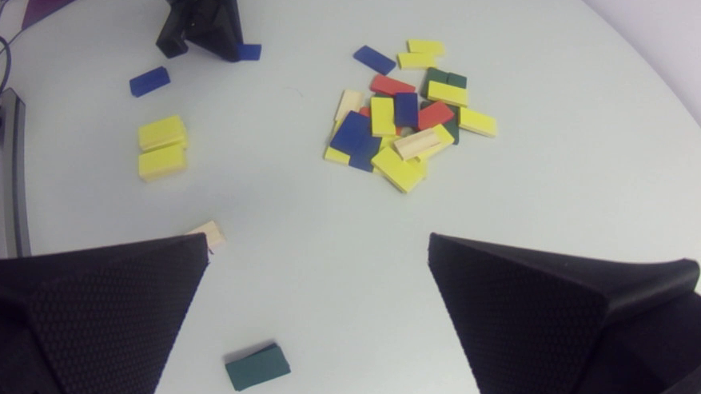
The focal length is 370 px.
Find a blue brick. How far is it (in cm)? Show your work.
Location: (380, 64)
Endpoints: (357, 51), (392, 70)
Apparent size = √((392 - 357)² + (70 - 51)²) = 40 px
True size ≈ 4.3 cm
Distance = focal length · true size / apparent size = 370 · 4.3 / 40 = 39.8 cm
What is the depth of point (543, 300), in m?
0.056
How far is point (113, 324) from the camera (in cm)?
5.9
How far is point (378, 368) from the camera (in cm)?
22.6
